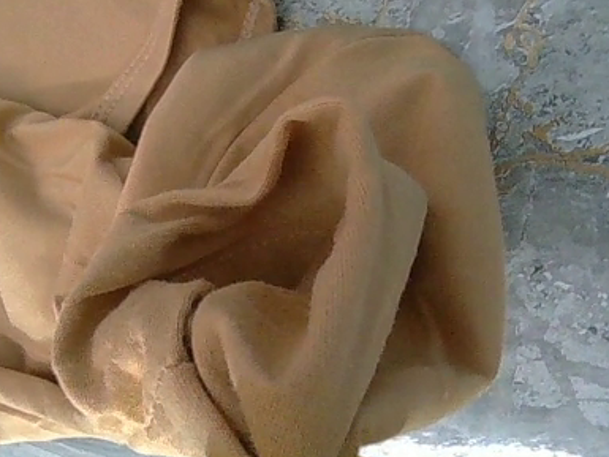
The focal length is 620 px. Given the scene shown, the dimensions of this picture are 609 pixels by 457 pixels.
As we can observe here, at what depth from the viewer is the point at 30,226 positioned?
19.8cm

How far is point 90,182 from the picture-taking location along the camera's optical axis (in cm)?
18.5

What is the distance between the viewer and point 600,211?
167mm

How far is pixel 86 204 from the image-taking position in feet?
0.61

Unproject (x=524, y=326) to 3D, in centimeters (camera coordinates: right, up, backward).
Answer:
(6.3, -2.8, -17.9)

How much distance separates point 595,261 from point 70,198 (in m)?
0.16

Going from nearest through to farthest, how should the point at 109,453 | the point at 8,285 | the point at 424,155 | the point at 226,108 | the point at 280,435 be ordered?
1. the point at 280,435
2. the point at 424,155
3. the point at 226,108
4. the point at 8,285
5. the point at 109,453

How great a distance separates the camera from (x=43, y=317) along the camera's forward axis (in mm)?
201

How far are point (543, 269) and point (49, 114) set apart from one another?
16.9 centimetres

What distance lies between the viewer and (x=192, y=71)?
6.40 inches

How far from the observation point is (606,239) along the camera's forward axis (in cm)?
16.8

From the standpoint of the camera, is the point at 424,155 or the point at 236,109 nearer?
the point at 424,155

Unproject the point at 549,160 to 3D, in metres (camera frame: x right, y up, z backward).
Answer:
(0.066, 0.018, -0.169)

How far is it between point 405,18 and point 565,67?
0.145 feet

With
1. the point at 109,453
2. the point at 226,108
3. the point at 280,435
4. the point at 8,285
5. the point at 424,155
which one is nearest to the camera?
the point at 280,435

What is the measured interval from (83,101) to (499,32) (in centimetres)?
13.8

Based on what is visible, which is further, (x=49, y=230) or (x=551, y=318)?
(x=49, y=230)

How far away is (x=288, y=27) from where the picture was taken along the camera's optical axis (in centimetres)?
18.6

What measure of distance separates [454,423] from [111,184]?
0.13m

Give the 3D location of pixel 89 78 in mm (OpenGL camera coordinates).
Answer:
(-75, 52, -213)

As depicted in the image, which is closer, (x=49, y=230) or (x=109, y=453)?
(x=49, y=230)

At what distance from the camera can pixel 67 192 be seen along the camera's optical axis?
7.80 inches
